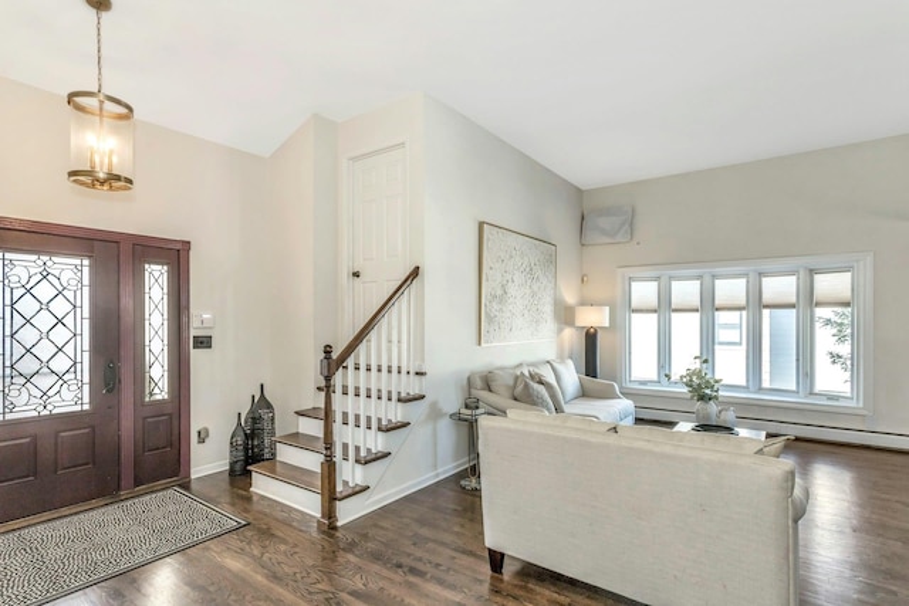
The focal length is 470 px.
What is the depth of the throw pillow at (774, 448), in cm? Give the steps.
Endpoints: (758, 453), (793, 437)
Physical size ≈ 15.9 cm
Size in the image = √((793 − 758)² + (453 − 437)²) = 38 px
Depth = focal length × physical size ÷ size in the image = 470 × 15.9 ÷ 38 = 196.7 cm
